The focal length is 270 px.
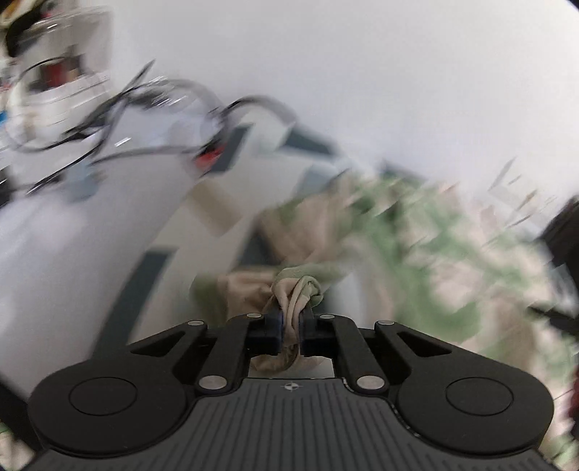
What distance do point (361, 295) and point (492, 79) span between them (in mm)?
487

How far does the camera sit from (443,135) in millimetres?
449

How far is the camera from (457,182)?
510mm

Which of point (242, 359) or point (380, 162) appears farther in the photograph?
point (380, 162)

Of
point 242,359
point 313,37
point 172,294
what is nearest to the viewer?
point 242,359

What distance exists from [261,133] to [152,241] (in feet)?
0.95

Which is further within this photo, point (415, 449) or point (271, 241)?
point (271, 241)

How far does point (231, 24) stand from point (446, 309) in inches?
21.67

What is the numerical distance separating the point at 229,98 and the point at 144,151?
22.6 cm

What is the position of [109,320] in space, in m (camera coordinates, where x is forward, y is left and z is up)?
(0.171, 0.141, -0.062)

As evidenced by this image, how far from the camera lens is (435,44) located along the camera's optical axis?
0.33m

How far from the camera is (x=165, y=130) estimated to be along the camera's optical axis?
0.37 metres

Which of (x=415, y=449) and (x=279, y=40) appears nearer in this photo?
(x=415, y=449)

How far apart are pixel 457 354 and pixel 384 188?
36.4cm

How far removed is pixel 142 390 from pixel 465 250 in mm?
436

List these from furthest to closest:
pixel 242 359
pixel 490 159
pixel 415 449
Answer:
pixel 490 159 → pixel 242 359 → pixel 415 449

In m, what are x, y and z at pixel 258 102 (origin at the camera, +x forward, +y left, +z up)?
(0.459, 0.060, 0.256)

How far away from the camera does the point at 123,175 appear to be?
265mm

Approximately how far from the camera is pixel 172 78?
0.43m

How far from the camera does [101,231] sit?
211 mm

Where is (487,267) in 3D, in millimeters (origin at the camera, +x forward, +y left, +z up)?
(347, -313, -44)

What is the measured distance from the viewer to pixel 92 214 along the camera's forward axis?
217 mm

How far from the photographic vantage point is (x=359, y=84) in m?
0.42
